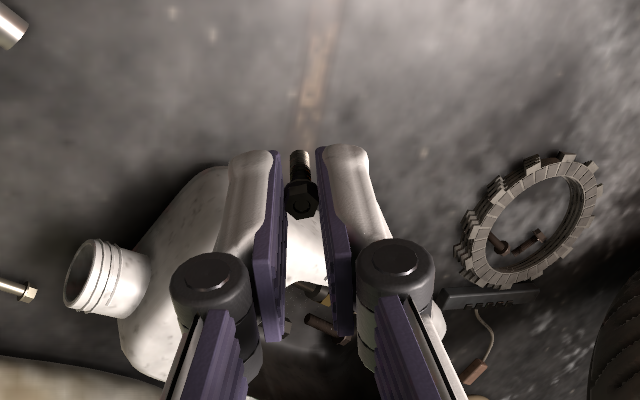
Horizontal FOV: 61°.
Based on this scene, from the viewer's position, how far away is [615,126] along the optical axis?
0.389 meters

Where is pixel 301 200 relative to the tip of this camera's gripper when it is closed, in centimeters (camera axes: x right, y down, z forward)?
(0.0, -0.4, 0.5)

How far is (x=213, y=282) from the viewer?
9.9 centimetres

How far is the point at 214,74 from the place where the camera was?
0.253 m

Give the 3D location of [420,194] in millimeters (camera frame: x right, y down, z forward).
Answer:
(65, -4, 350)

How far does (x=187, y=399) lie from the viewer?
0.265ft

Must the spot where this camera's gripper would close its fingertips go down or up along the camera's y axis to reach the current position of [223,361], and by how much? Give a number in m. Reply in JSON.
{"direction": "down", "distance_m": 0.022}

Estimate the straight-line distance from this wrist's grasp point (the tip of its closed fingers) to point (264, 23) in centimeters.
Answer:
14.3

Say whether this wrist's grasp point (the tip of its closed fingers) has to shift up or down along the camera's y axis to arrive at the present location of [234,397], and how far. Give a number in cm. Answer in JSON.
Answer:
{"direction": "down", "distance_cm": 3.1}

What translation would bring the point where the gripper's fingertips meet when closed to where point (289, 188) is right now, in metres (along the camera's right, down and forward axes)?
(-0.004, -0.007, 0.006)

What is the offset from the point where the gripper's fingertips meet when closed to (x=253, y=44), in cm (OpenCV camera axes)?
(-2.6, -7.7, 11.6)

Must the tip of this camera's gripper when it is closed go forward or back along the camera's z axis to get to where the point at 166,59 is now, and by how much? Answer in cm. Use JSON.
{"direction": "forward", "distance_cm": 10.4}

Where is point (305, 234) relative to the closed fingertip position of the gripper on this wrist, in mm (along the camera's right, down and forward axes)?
(-2, 12, 122)

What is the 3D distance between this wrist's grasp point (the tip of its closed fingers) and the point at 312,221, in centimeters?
14.5

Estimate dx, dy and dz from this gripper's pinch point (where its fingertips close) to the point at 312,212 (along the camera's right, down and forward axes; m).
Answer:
(0.002, -0.001, 0.006)

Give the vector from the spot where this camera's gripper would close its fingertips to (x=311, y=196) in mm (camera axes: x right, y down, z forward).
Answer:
(2, -5, 3)

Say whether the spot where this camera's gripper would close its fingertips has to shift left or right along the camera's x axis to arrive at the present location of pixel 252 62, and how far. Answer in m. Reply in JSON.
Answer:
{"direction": "left", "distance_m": 0.027}

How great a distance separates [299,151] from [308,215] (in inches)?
0.96
